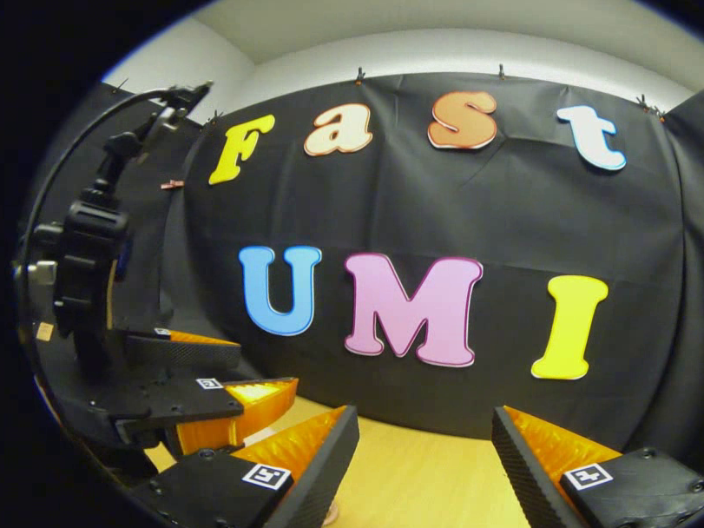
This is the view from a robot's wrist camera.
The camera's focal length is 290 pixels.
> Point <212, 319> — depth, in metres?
~1.042 m
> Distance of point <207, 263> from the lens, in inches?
~40.4 in
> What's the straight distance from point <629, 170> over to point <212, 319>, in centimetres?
~155.2 cm
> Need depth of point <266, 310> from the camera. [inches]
~34.8 in
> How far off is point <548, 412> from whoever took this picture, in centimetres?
~49.4 cm
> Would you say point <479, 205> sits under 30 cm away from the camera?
No
